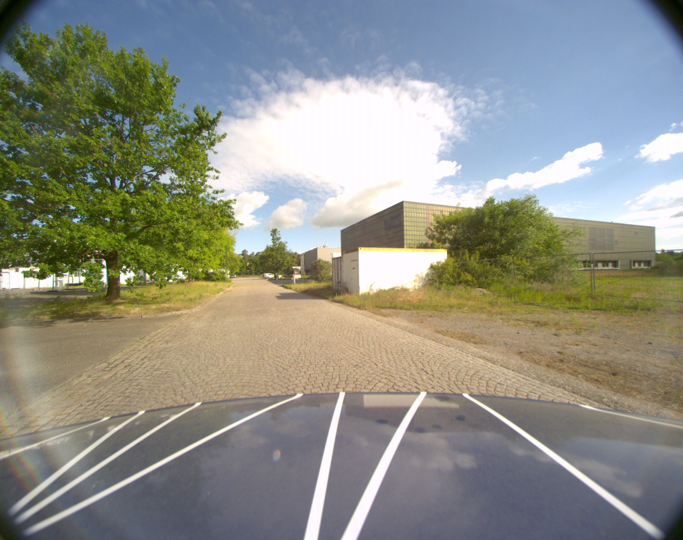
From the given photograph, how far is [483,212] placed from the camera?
1708 centimetres

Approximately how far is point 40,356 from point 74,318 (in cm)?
492

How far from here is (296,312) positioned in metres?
10.00

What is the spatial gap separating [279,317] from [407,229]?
83.2 feet

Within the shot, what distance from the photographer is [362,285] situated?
1308cm

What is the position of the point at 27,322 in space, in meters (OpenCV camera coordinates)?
(-10.79, 1.69, 8.19)

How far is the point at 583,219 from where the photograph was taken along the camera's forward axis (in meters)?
44.5

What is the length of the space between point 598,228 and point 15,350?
7071 centimetres

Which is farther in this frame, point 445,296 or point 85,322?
point 445,296

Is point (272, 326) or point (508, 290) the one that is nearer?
point (272, 326)

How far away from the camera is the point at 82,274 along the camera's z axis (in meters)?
7.12

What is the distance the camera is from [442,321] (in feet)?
24.4

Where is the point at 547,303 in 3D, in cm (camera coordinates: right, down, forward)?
(871, 130, 1023)

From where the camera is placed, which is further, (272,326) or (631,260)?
(631,260)

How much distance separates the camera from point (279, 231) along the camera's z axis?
66421mm

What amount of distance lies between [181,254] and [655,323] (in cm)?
1845

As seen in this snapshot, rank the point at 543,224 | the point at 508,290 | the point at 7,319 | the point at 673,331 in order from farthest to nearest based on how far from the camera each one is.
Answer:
the point at 543,224 > the point at 508,290 > the point at 7,319 > the point at 673,331

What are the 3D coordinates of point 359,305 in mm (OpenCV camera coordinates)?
(731, 1431, 10401)

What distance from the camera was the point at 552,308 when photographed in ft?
27.9

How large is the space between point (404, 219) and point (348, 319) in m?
25.3

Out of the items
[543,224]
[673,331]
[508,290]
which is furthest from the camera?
[543,224]

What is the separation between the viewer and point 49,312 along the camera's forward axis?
9.25 metres

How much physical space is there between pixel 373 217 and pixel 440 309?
3100 centimetres
